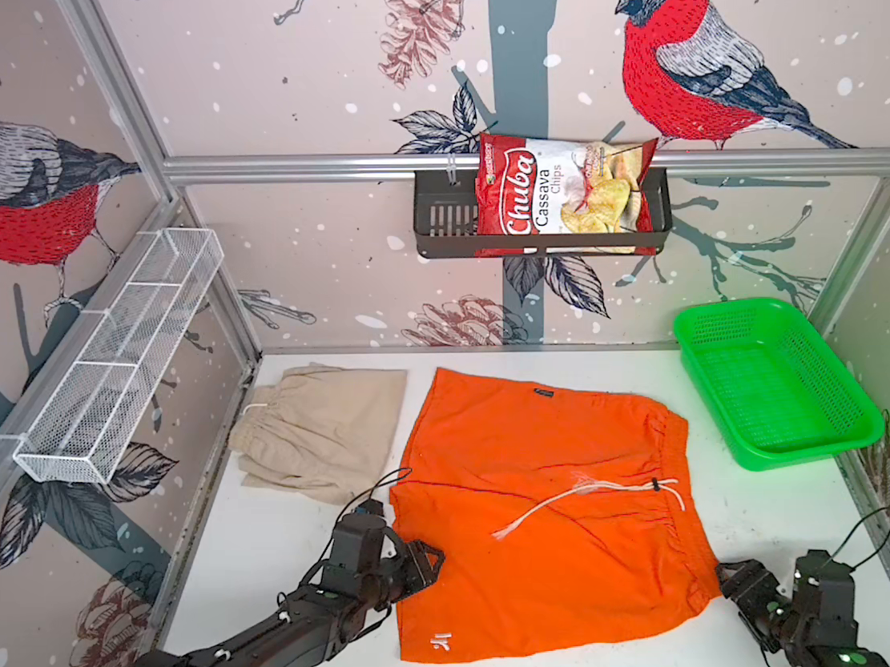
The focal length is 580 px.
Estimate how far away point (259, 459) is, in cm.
103.2
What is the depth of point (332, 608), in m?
0.644
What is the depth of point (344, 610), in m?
0.655
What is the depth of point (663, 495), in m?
0.989
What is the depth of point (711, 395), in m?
1.036
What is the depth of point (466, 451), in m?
1.066
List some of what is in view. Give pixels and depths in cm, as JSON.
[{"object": "green plastic basket", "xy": [752, 365], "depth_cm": 121.0}]
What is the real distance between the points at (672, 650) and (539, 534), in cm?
25.6
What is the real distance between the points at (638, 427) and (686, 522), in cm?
19.9
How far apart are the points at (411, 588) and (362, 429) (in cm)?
38.1
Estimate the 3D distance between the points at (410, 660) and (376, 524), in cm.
23.3
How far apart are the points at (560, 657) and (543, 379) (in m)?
0.543
